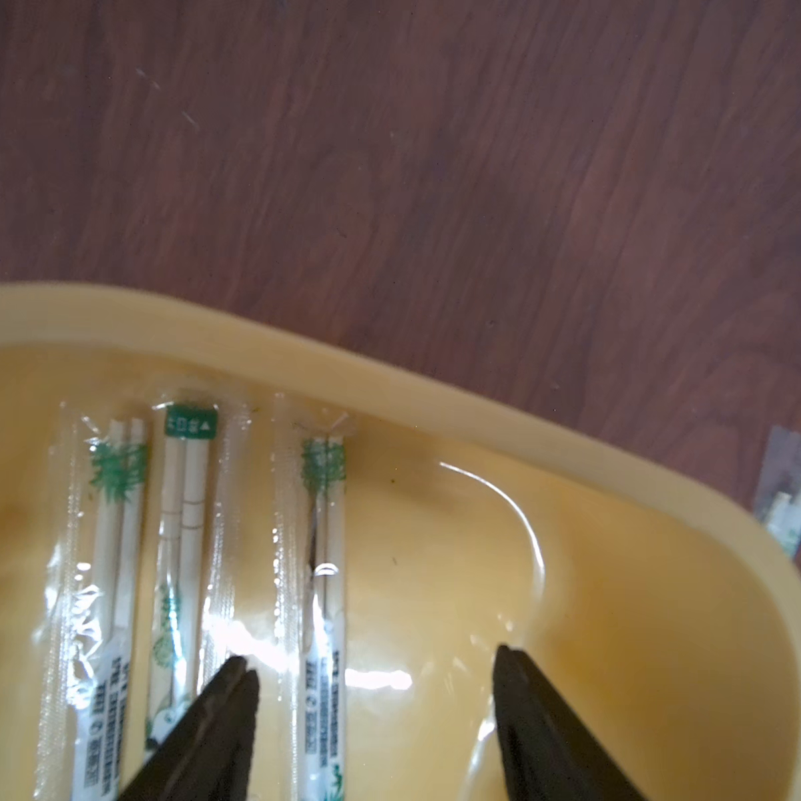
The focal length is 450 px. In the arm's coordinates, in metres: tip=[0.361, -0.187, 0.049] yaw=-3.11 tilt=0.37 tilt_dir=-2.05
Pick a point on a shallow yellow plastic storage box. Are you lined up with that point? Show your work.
Shallow yellow plastic storage box: pixel (525, 538)
Going straight down, the gripper lands at: (361, 577)
Offset right in the image ≈ 0.049 m
Offset up in the image ≈ 0.007 m
Image right, in the arm's axes = (cos(yaw), sin(yaw)) = (cos(-3.11), sin(-3.11)) = (-1.000, -0.032)
Image up, in the arm's axes = (-sin(yaw), cos(yaw)) = (0.032, -1.000)
Move = offset right × image right + offset up × image up = 0.049 × (-1.000, -0.032) + 0.007 × (0.032, -1.000) = (-0.049, -0.009) m
Target = tip + move = (0.361, -0.187) + (-0.049, -0.009) = (0.312, -0.196) m
Distance to move = √((-0.049)² + (-0.009)²) = 0.050 m
Lined up (within 0.02 m)? 0.050 ≥ 0.02, so no
